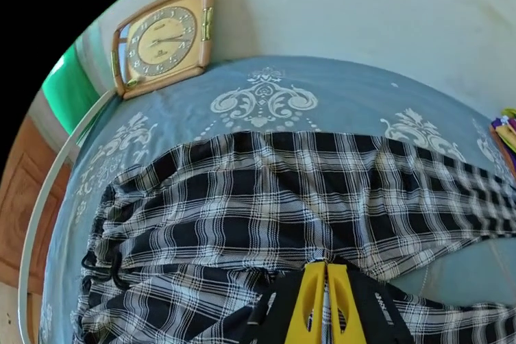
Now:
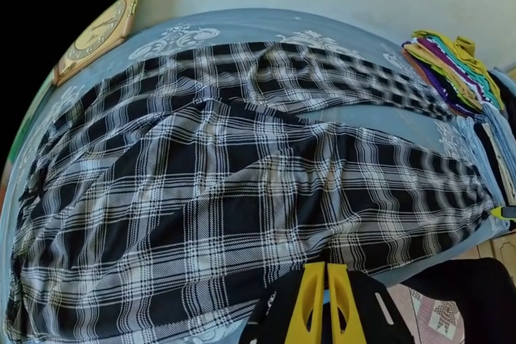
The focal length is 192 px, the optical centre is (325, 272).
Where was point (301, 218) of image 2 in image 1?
out of view
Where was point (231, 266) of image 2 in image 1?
out of view
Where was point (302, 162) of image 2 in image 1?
out of view
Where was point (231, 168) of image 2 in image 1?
out of view
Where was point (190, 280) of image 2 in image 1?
out of view
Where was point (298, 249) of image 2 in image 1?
out of view
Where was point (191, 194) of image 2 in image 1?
out of view
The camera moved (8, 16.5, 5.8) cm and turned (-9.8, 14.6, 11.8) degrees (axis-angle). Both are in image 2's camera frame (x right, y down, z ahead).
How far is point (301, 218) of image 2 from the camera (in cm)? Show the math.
Match in image 1: out of view, so can't triangulate
Estimated depth: about 18.8 cm
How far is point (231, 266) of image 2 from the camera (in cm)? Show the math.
Match in image 1: out of view, so can't triangulate
Estimated depth: about 15.8 cm
